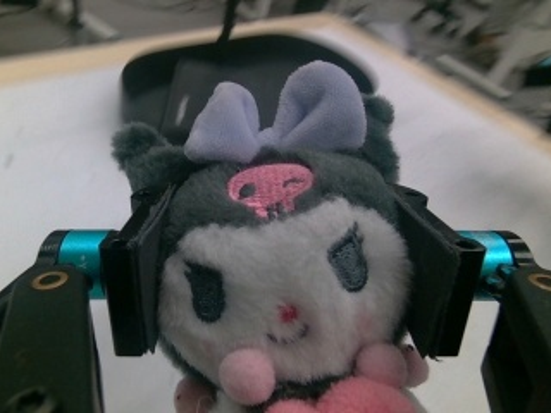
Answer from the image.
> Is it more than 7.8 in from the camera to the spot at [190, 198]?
no
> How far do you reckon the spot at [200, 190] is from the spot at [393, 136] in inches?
approx. 14.5 in
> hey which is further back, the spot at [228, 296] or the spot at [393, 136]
the spot at [393, 136]
